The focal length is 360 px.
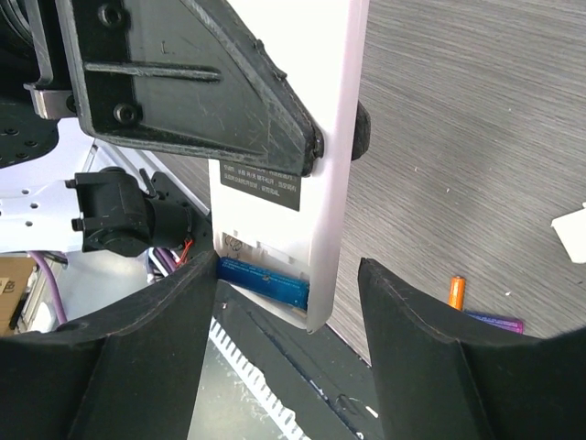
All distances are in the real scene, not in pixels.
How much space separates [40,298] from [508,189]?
83.6 centimetres

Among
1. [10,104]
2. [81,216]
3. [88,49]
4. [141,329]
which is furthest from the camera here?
[81,216]

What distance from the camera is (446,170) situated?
30.7 centimetres

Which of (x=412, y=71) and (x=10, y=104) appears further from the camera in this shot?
(x=412, y=71)

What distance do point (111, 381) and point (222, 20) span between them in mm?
86

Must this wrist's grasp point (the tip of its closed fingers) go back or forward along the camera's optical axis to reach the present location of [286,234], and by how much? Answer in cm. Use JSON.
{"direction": "back", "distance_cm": 3.1}

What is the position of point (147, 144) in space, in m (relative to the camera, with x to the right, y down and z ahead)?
(-0.048, -0.025, 0.117)

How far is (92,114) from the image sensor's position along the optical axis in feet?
0.384

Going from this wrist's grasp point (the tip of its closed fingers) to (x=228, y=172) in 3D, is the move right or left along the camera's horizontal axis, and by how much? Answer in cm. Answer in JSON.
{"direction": "left", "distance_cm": 2.0}

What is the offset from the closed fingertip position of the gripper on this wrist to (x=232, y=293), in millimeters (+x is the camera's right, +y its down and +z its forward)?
(-72, 71, 283)

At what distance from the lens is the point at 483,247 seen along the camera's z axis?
0.940 ft

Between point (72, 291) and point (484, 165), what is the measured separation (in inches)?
27.49

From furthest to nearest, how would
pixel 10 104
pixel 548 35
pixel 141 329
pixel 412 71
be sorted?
pixel 412 71
pixel 548 35
pixel 10 104
pixel 141 329

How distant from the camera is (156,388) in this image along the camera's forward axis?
0.276ft

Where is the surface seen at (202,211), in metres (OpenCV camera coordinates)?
(-0.122, -0.011, 0.478)

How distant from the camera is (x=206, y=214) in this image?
47.3 centimetres

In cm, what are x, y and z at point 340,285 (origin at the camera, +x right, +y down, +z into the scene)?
(4.5, 6.5, 35.6)

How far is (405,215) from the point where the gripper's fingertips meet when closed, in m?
0.204

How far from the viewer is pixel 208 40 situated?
0.316 ft

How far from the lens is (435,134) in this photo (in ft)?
1.032

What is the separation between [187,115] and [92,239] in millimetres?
311

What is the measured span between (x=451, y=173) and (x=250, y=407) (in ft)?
1.081

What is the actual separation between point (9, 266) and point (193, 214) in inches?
20.52

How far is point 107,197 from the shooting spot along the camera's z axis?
0.377 meters

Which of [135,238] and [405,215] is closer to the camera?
[405,215]

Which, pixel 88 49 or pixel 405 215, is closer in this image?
pixel 88 49

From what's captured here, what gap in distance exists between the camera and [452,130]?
0.307m
